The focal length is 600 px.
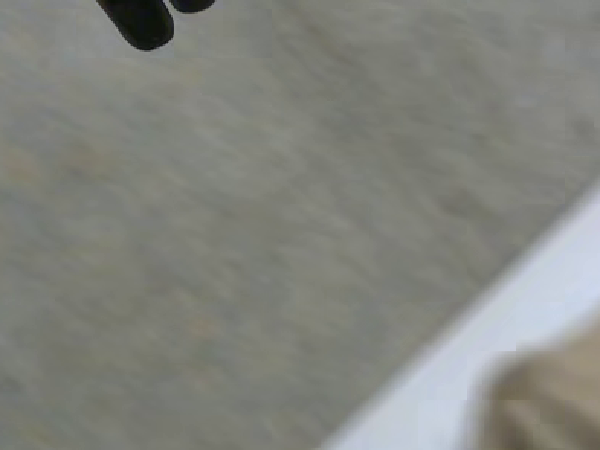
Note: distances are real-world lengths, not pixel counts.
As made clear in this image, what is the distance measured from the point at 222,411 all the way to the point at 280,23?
1.398ft

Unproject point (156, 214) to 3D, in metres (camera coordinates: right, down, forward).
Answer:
(-0.148, -0.012, 0.647)

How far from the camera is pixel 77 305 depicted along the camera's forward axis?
0.641 meters

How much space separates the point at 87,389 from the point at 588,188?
60.7cm

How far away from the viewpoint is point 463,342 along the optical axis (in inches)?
25.39

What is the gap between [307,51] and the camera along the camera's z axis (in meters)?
0.655

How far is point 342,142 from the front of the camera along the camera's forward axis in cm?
66.6

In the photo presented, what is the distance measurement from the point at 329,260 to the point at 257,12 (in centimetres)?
28.2

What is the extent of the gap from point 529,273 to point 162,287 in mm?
401

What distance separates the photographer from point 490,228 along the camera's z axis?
27.09 inches

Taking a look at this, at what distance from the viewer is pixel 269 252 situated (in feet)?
2.191

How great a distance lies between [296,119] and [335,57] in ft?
0.270

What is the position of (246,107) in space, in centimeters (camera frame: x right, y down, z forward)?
(-5.7, -12.8, 65.3)

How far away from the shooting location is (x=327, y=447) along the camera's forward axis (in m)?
0.681

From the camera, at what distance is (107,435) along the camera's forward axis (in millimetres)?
660

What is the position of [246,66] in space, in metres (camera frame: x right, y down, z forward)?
(-0.057, -0.172, 0.650)

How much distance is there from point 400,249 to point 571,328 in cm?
21.9

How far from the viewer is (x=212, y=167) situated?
25.61 inches
